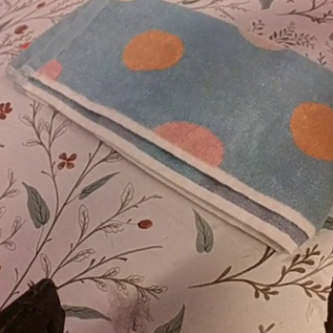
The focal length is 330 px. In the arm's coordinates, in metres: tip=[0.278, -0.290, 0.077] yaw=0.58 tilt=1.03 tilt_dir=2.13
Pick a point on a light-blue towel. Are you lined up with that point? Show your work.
Light-blue towel: at (206, 109)
Where the gripper would land, going straight down: (190, 311)
Gap right in the image ≈ 0.008 m
Gap up in the image ≈ 0.120 m
Image right, in the arm's axes = (cos(yaw), sin(yaw)) = (cos(0.58), sin(0.58)) = (0.836, 0.548)
Image up, in the arm's axes = (-sin(yaw), cos(yaw)) = (-0.548, 0.836)
Move = gap right × image right + gap up × image up = 0.008 × (0.836, 0.548) + 0.120 × (-0.548, 0.836) = (-0.059, 0.105) m
Goal = tip + move = (0.278, -0.290) + (-0.059, 0.105) = (0.219, -0.185) m
Distance to move = √((-0.059)² + 0.105²) = 0.120 m
Lined up (within 0.02 m)? 0.120 ≥ 0.02, so no
